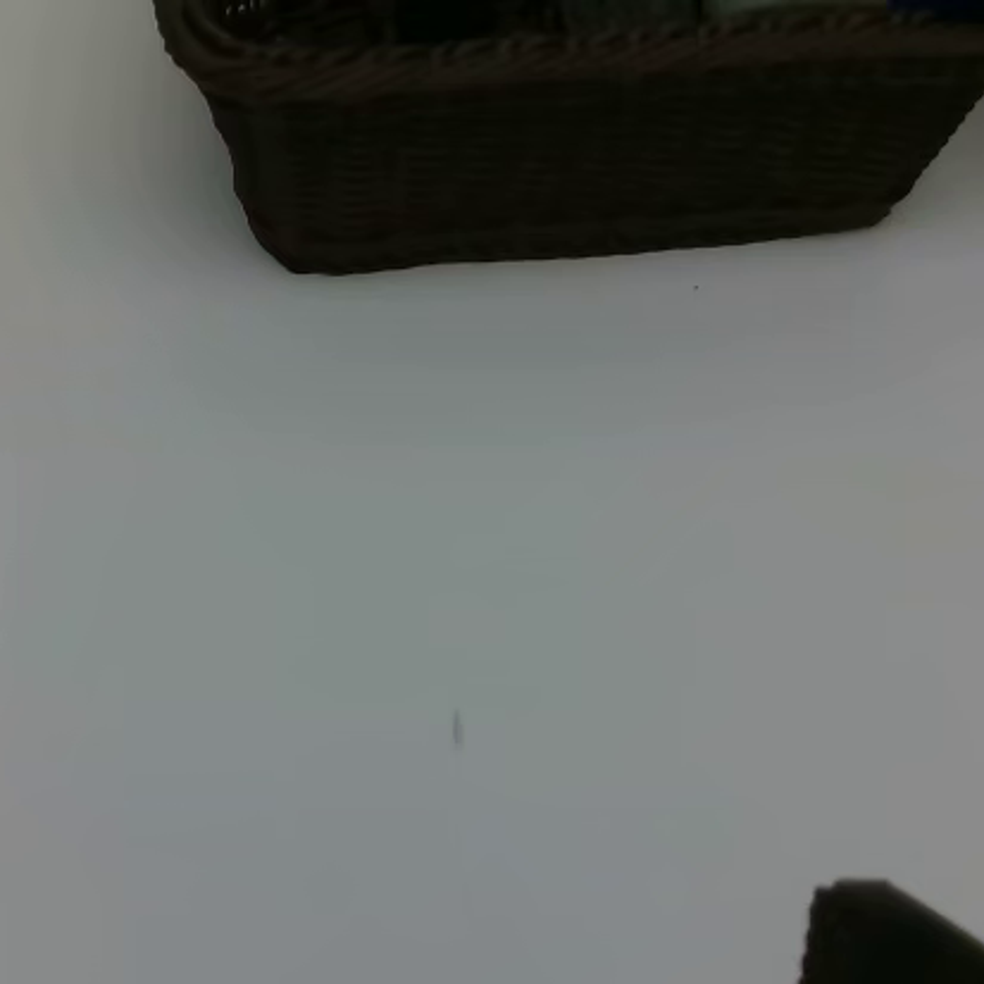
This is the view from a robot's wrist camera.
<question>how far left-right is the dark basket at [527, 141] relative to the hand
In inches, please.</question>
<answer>It comes to 3.0 in to the right.</answer>
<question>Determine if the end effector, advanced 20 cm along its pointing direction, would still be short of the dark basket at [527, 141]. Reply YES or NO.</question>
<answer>YES</answer>
